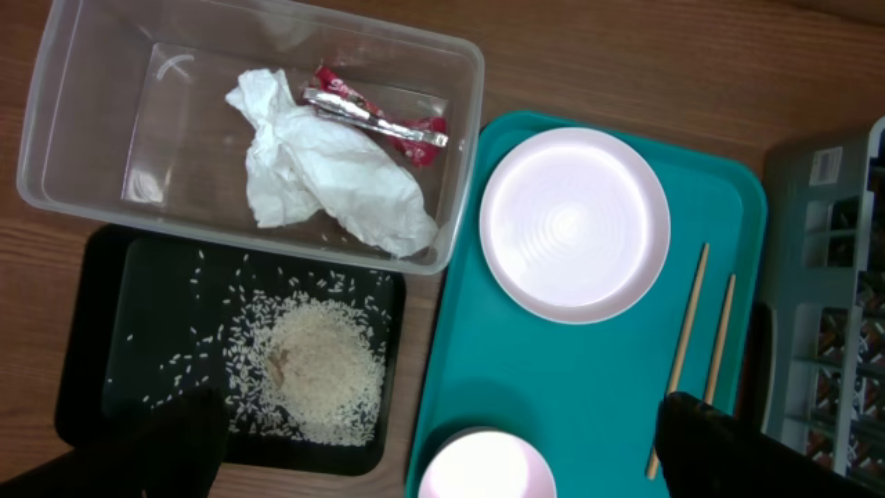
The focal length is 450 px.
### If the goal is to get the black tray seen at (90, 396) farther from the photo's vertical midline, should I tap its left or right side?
Right

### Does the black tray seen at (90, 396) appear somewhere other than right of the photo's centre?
Yes

